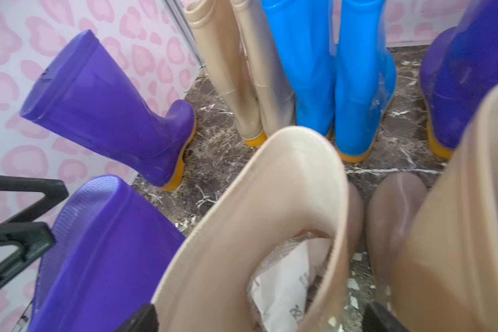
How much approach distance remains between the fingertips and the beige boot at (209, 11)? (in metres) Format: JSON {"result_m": 0.261}
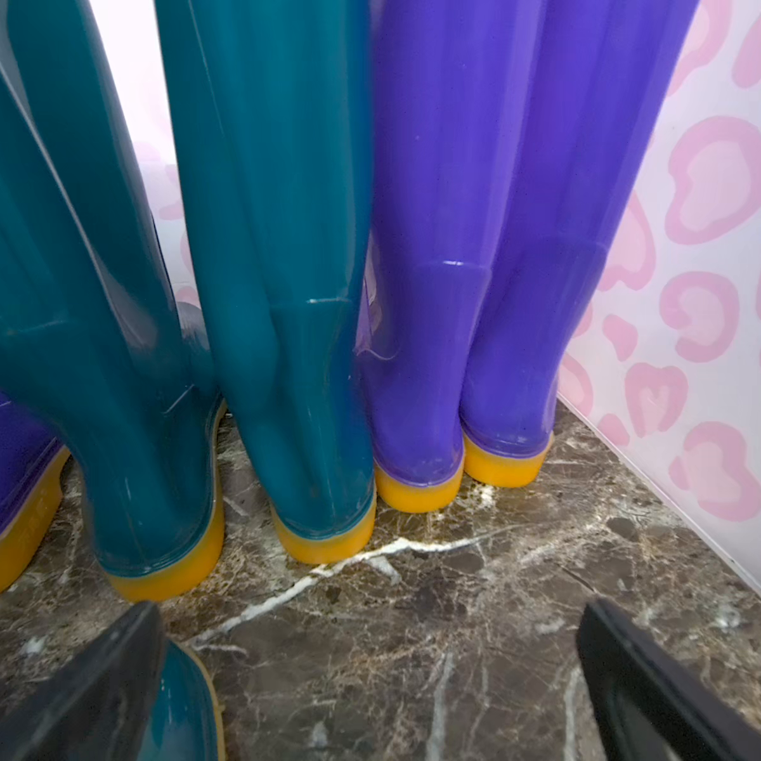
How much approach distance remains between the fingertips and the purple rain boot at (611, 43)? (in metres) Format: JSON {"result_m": 0.105}
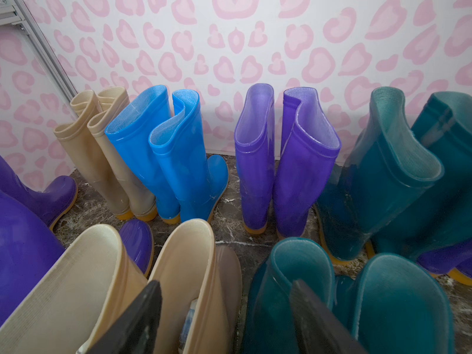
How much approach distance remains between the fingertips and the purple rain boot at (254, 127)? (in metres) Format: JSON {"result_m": 0.211}
